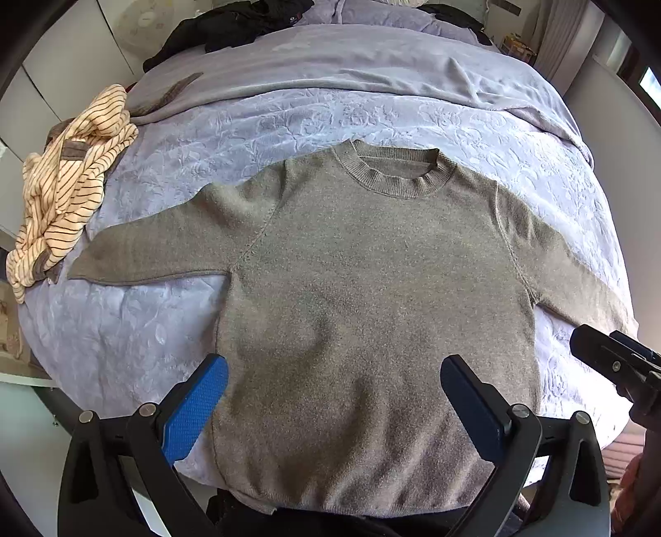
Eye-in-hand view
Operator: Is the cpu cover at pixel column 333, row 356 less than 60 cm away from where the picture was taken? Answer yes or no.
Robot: can't see any cpu cover
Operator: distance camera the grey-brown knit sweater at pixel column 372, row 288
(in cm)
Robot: 29.2 cm
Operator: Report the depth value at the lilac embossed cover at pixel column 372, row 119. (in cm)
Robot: 35.7 cm
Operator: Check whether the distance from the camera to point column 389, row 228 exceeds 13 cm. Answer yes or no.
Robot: yes
